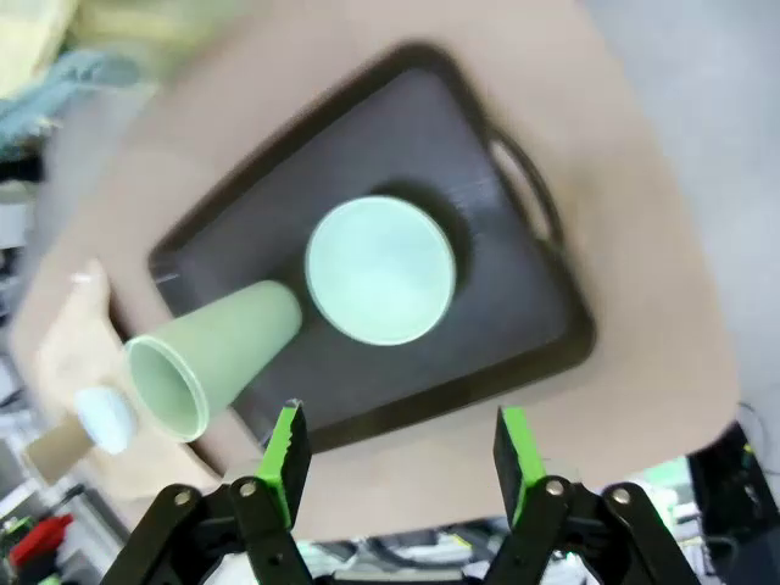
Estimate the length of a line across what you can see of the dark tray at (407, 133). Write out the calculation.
Physical size ≈ 28.1 cm
Opposite edges: (286, 134), (460, 406)
Size in the image = √((460 - 286)² + (406 - 134)²) = 323 px
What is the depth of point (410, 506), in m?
0.49
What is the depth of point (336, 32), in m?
0.33
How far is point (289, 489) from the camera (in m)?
0.11
